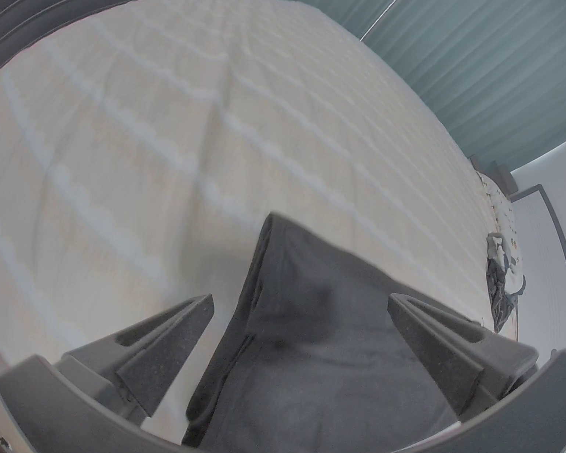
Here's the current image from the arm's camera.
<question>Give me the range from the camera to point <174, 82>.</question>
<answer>approx. 15.9 cm</answer>
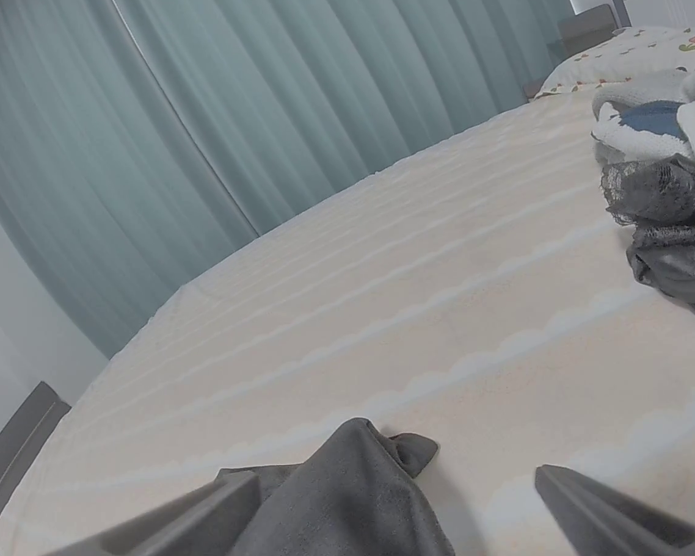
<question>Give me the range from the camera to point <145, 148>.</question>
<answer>approx. 134.0 cm</answer>
